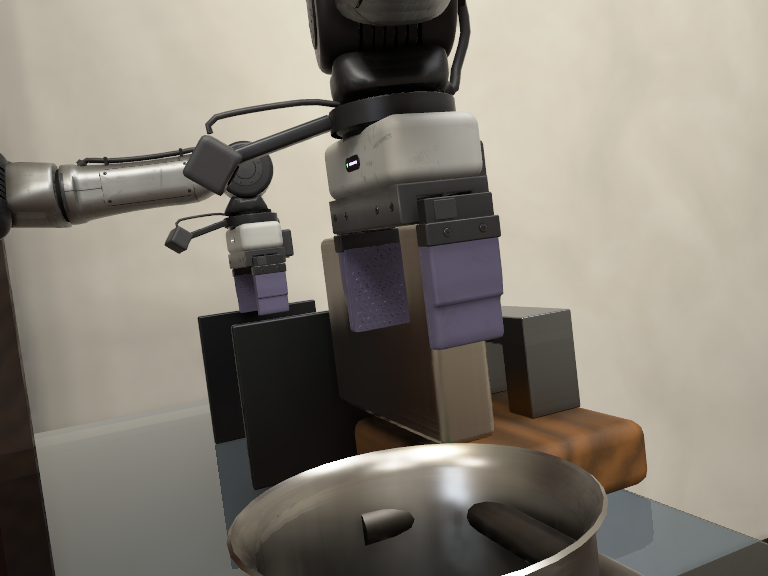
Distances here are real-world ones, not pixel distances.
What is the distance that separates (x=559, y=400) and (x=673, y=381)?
1.264 m

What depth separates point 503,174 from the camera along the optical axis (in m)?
1.552

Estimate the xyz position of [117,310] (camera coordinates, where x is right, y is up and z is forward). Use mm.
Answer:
(-481, -41, 1214)

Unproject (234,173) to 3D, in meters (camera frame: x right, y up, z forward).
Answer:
(-0.077, 0.059, 0.347)

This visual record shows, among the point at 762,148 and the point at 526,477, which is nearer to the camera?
the point at 526,477

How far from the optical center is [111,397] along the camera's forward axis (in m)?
1.210

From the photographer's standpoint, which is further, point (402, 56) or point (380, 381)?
point (380, 381)

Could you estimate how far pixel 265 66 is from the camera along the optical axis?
1.323 m

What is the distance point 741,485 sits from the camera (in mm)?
1879

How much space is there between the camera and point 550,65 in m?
1.606

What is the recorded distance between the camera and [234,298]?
130.0cm

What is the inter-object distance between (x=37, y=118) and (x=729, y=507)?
6.327 ft

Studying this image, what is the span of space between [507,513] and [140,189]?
2.261 ft

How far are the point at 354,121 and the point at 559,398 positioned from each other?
419 mm

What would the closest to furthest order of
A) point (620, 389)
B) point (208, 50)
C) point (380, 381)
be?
point (380, 381), point (208, 50), point (620, 389)

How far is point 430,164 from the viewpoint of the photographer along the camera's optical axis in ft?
1.075

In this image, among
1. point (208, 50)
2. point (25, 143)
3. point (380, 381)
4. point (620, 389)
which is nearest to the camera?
point (380, 381)

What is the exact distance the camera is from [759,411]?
1909 mm

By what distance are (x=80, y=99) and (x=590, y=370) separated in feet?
4.156

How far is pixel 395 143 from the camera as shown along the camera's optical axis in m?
0.321

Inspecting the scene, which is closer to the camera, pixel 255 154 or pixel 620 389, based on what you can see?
pixel 255 154

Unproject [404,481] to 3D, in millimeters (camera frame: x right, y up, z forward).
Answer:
(9, -86, 299)

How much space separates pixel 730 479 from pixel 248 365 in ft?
5.419
